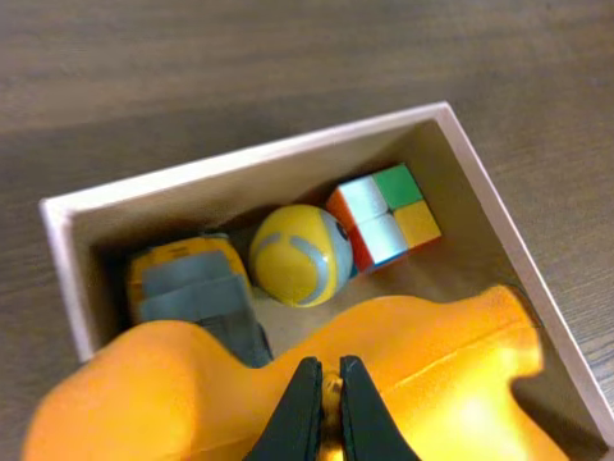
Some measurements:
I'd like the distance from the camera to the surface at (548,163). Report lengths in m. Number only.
0.353
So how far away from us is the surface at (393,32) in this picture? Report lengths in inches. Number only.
14.4
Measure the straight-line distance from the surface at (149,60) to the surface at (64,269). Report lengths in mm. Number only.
205
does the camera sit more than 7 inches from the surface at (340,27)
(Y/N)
Y
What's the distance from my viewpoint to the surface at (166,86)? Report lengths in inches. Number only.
11.9
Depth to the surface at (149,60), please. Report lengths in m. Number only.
0.305
